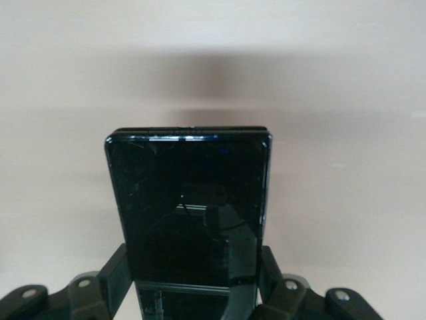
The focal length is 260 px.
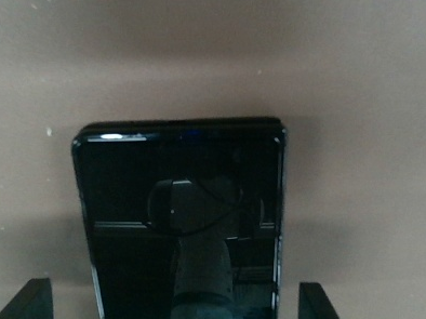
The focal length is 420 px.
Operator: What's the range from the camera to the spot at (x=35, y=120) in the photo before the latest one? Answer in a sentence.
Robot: Along the camera's viewing axis, the spot at (x=35, y=120) in the photo before the latest one is 0.213 m out.
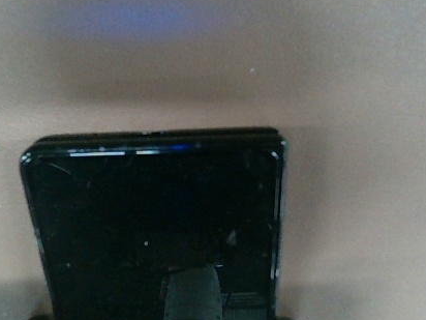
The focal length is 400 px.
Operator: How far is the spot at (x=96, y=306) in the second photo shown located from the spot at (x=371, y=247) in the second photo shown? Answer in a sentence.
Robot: The distance from the spot at (x=96, y=306) in the second photo shown to the spot at (x=371, y=247) in the second photo shown is 0.118 m.
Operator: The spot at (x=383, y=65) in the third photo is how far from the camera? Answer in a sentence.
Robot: The depth of the spot at (x=383, y=65) in the third photo is 0.108 m.
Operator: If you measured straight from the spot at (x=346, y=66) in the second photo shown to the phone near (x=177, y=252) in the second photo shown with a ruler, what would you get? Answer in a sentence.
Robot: distance from the spot at (x=346, y=66) in the second photo shown to the phone near (x=177, y=252) in the second photo shown is roughly 0.087 m
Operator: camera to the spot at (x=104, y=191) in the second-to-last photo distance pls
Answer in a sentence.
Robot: The distance between the lens and the spot at (x=104, y=191) in the second-to-last photo is 0.143 m.
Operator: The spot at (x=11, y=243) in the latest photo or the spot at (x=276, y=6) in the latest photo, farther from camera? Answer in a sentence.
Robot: Of the spot at (x=11, y=243) in the latest photo and the spot at (x=276, y=6) in the latest photo, the one sitting further away is the spot at (x=11, y=243) in the latest photo.
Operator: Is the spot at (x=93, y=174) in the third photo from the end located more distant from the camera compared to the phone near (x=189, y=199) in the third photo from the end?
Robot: yes
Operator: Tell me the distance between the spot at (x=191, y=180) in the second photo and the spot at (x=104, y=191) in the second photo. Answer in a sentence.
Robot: The direct distance between the spot at (x=191, y=180) in the second photo and the spot at (x=104, y=191) in the second photo works out to 0.030 m.
